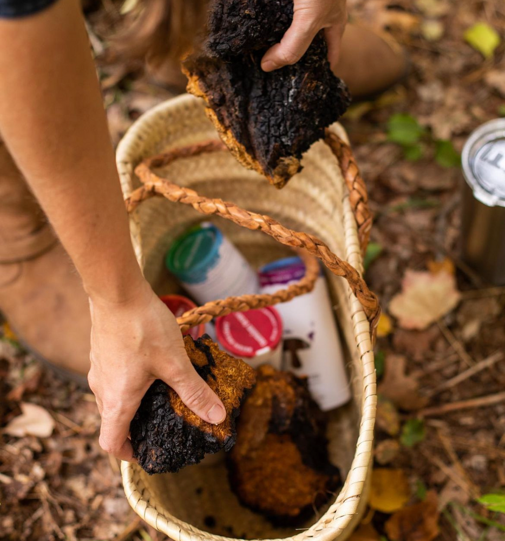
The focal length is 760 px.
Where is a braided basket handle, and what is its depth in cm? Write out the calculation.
Position in the image: (253, 223)
Endpoints: (136, 171), (378, 309)
Apparent size = sqrt((378 - 136)^2 + (309 - 171)^2) = 279 px
Physical size: about 26.9 cm
Depth = focal length * physical size / apparent size = 760 * 26.9 / 279 = 73.3 cm
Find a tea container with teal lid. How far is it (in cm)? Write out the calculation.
Position in the image: (210, 265)
Endpoints: (174, 242), (257, 292)
Apparent size = sqrt((257 - 174)^2 + (292 - 242)^2) = 97 px
Physical size: about 11.3 cm
Depth = focal length * physical size / apparent size = 760 * 11.3 / 97 = 88.5 cm
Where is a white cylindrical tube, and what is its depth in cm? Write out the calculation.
Position in the image: (309, 334)
Endpoints: (281, 259), (336, 407)
Apparent size = sqrt((336 - 281)^2 + (407 - 259)^2) = 158 px
Physical size: about 17.8 cm
Depth = focal length * physical size / apparent size = 760 * 17.8 / 158 = 85.6 cm
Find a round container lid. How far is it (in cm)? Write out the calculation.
Position in the image: (250, 331)
Endpoints: (217, 336), (282, 327)
Apparent size = sqrt((282 - 217)^2 + (336 - 327)^2) = 66 px
Physical size: about 7.2 cm
Depth = focal length * physical size / apparent size = 760 * 7.2 / 66 = 82.9 cm
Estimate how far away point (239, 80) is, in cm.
72.7
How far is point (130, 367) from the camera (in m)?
0.63
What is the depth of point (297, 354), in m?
0.87
